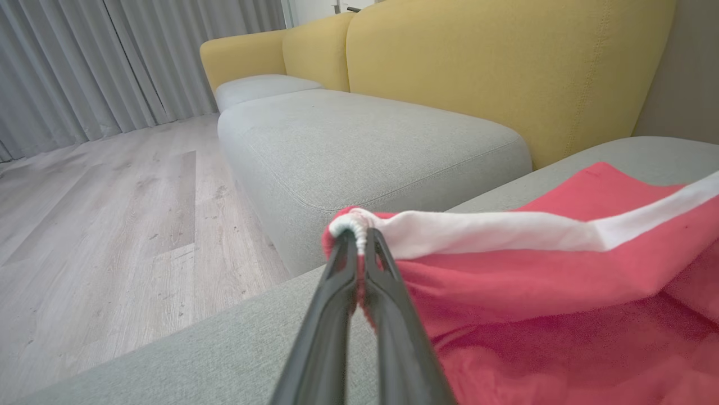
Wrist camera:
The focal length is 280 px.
What's the range from the camera to the spot at (268, 43)?
a. 2.21 m
b. 1.09 m
c. 4.46 m
Answer: a. 2.21 m
What's the range from the camera to the spot at (492, 86)?
a. 0.30 m
b. 0.70 m
c. 0.20 m
d. 0.46 m
Answer: b. 0.70 m
What's the range from the camera to the spot at (322, 31)?
a. 0.87 m
b. 1.50 m
c. 0.50 m
Answer: b. 1.50 m
What's the range from the camera to the spot at (107, 26)?
a. 0.77 m
b. 3.98 m
c. 2.30 m
d. 1.33 m
Answer: c. 2.30 m
